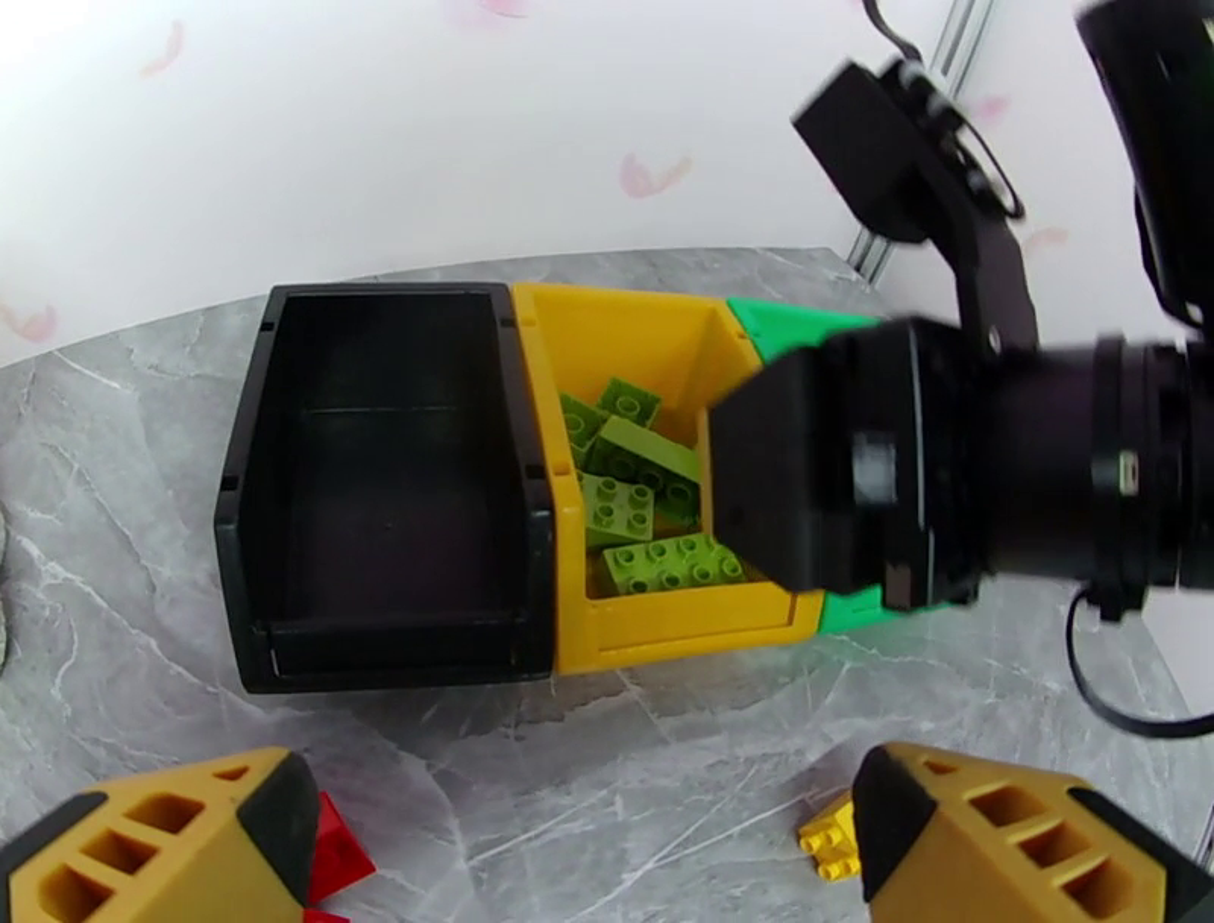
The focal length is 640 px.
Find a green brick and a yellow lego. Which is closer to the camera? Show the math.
Green brick: pixel (630, 401), depth ≈ 34.6 cm
Yellow lego: pixel (827, 838), depth ≈ 20.9 cm
Comparison: 20.9 < 34.6
Closer to the camera: yellow lego
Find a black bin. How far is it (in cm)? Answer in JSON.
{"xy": [386, 539], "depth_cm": 28.5}
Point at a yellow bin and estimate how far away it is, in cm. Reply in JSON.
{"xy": [680, 348], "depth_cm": 34.7}
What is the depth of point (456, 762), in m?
0.228
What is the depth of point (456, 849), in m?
0.205
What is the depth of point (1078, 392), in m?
0.099
